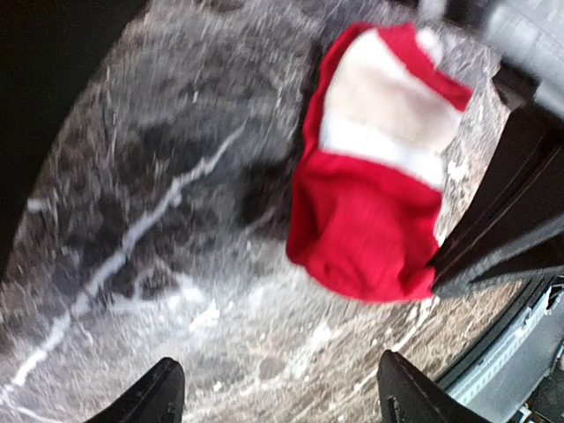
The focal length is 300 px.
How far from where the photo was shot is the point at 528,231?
0.071 m

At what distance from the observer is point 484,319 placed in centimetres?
21.8

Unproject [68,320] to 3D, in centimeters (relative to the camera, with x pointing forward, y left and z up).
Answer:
(10.7, 9.1, -4.8)

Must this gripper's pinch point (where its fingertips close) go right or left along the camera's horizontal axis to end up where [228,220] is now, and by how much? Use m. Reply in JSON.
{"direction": "left", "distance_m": 0.021}

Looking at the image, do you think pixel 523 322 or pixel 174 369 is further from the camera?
pixel 523 322

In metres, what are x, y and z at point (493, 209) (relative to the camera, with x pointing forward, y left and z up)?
(0.085, -0.075, 0.001)

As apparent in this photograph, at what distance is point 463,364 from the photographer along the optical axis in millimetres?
227

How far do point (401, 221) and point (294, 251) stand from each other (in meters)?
0.047

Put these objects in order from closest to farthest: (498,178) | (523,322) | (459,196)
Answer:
(498,178) < (459,196) < (523,322)

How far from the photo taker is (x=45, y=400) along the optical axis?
0.108m

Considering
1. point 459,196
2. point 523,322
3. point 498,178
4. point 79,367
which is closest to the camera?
point 498,178

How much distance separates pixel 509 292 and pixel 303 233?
26.1 cm

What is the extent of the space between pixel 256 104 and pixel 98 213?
75 millimetres

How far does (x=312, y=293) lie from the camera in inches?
5.64

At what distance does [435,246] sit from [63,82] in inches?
6.77

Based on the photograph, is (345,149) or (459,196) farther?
(459,196)

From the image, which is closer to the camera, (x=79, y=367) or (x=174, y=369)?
(x=174, y=369)

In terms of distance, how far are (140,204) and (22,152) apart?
0.053 metres

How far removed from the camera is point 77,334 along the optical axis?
109mm

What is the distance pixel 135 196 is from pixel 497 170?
13.4 cm

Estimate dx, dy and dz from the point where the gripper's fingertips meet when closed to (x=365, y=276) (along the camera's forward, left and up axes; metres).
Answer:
(0.004, -0.028, 0.033)

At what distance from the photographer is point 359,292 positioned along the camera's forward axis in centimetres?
10.1

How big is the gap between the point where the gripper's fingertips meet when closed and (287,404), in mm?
92

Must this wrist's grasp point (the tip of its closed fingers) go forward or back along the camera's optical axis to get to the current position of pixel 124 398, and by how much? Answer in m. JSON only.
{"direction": "back", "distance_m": 0.030}

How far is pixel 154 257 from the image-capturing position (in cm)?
11.5

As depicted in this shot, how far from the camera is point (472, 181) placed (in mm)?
167

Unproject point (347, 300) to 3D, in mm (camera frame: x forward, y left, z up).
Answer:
(152, -39, -46)
